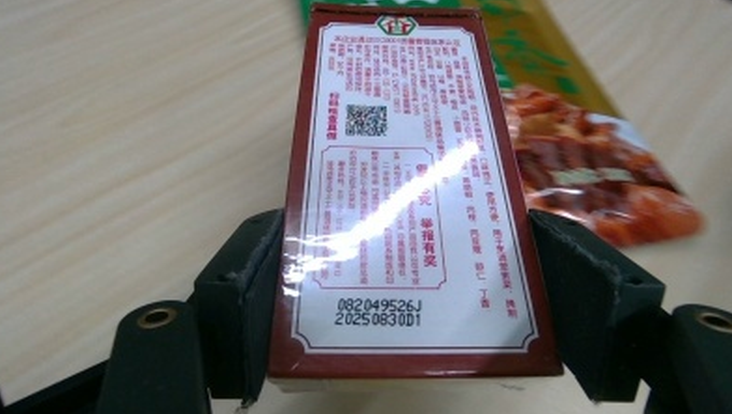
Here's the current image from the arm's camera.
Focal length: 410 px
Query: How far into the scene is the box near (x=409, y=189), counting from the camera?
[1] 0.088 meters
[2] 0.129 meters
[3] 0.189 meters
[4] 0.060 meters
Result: [1] 0.088 meters
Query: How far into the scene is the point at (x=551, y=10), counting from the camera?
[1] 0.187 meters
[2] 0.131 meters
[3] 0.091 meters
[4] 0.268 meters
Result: [4] 0.268 meters
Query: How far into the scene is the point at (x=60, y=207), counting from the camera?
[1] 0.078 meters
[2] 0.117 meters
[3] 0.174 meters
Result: [3] 0.174 meters
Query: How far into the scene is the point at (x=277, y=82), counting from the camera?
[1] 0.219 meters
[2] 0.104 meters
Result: [1] 0.219 meters
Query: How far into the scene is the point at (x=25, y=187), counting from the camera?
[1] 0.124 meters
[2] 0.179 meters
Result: [2] 0.179 meters
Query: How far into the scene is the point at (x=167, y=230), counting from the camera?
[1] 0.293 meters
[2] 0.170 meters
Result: [2] 0.170 meters
